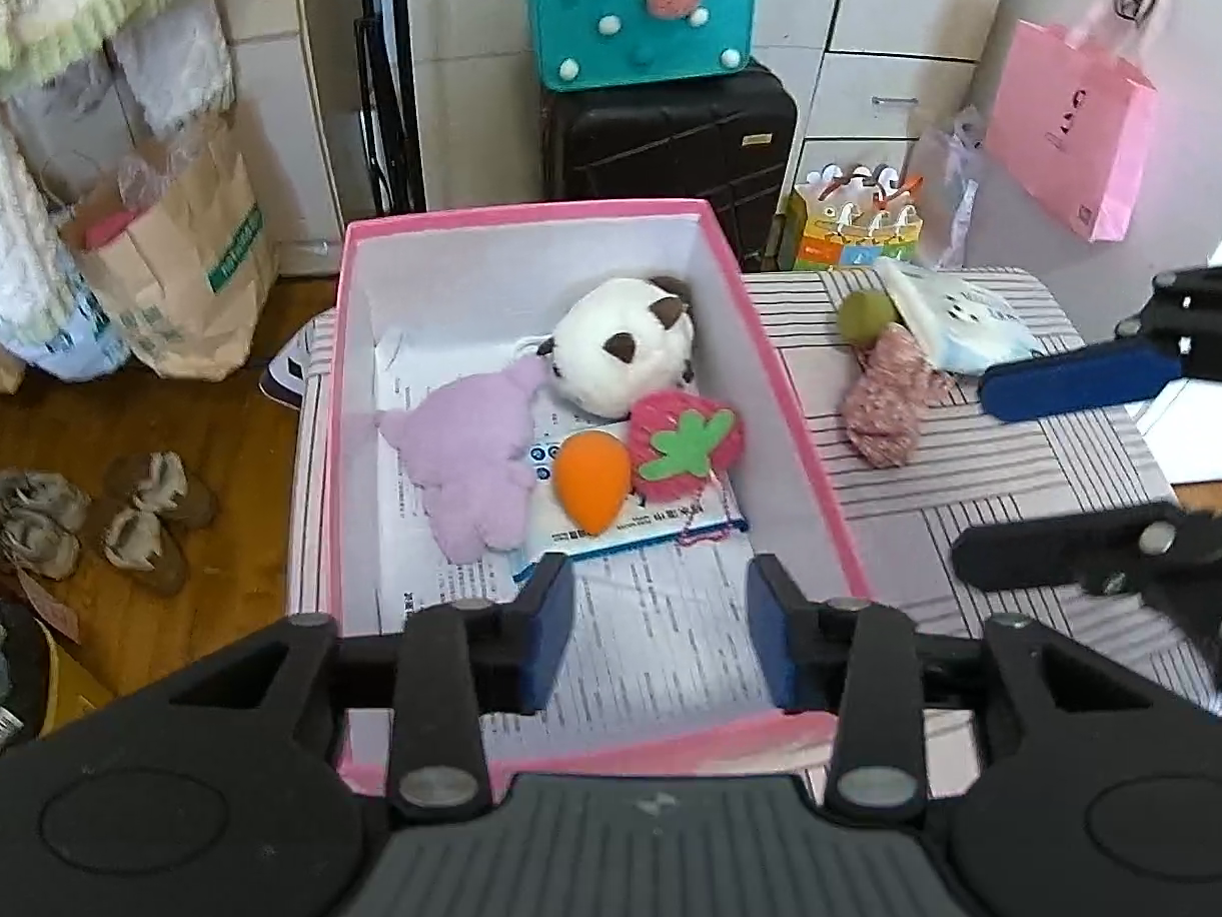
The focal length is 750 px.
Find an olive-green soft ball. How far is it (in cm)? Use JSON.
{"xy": [868, 310], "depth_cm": 47.6}
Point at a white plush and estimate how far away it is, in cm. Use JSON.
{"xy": [624, 341], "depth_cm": 39.1}
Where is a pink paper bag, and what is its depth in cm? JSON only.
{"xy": [1074, 111], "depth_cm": 94.5}
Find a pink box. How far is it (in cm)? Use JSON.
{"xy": [445, 287], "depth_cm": 42.1}
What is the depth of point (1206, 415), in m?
1.09
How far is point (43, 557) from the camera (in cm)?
90.4
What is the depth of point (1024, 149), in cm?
106.3
